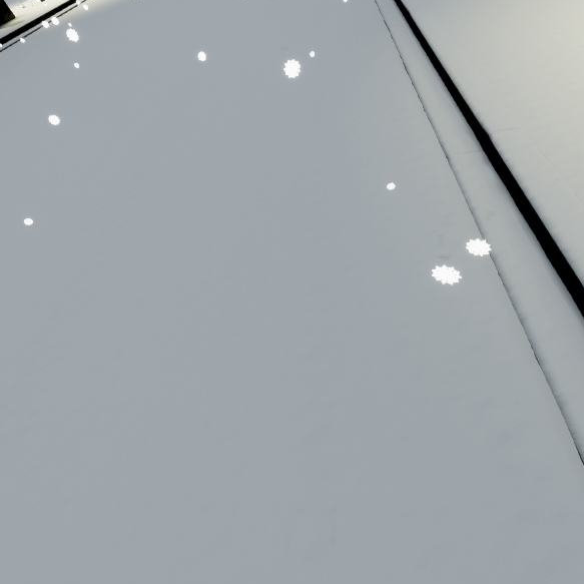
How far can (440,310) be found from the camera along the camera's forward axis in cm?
270

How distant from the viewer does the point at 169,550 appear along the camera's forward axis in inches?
81.8

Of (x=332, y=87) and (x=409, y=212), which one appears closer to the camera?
(x=409, y=212)

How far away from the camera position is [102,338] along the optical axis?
10.4 ft

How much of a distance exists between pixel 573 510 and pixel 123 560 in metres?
2.72

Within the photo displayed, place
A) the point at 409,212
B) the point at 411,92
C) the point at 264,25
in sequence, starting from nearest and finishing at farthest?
the point at 409,212, the point at 411,92, the point at 264,25

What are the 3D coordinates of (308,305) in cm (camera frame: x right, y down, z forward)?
(15, 12, 297)

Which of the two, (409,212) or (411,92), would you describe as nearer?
(409,212)

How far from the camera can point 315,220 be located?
3.64 m

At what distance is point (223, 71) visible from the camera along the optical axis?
23.3ft

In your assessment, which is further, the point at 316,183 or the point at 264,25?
the point at 264,25

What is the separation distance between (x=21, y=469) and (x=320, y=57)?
26.1ft

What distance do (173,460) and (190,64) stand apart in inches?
349

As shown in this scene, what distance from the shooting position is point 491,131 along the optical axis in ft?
11.7

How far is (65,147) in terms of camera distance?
6.13m

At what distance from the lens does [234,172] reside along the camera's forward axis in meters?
4.55

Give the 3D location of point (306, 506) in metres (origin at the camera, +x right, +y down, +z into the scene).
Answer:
(0.09, 1.36, 2.07)

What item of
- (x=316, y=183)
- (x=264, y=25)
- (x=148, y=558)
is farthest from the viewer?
(x=264, y=25)

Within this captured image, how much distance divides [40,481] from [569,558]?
3453 millimetres

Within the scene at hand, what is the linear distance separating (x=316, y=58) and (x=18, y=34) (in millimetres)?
16284

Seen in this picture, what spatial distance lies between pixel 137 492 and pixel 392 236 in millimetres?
3056

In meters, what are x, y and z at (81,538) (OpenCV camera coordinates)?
(-1.41, 1.65, 2.21)

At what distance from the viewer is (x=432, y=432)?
2.19m
